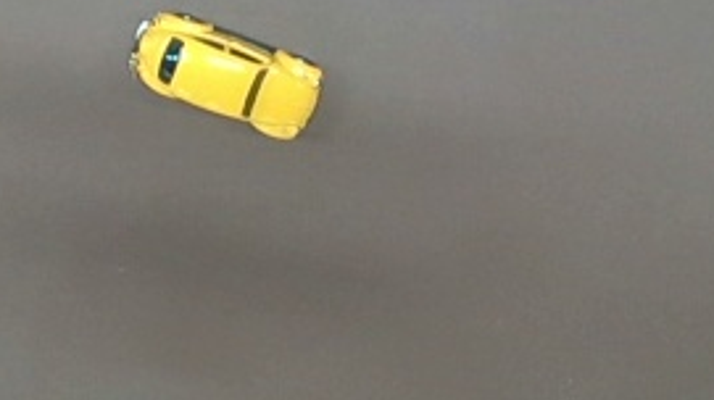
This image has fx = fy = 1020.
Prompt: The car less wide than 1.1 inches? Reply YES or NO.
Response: NO

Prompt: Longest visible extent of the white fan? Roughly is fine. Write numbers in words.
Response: no white fan visible

